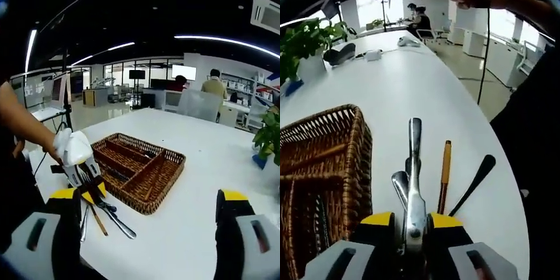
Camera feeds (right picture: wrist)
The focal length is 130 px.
Query: In the actual world, the silver knife at (414, 156) is how far from the white table at (411, 82)? Roughly is fine.
Result: 194mm
Query: In the actual world, the wooden-handled utensil at (445, 168) is how far from the surface at (500, 194)? Roughly is fine.
Result: 84mm
Query: In the actual world, the surface at (463, 83) is how far from the spoon at (399, 182)? Roughly is fine.
Result: 1837mm
Query: In the actual world, the surface at (482, 62) is how far from the surface at (391, 46)? Roughly is fine.
Result: 2716mm
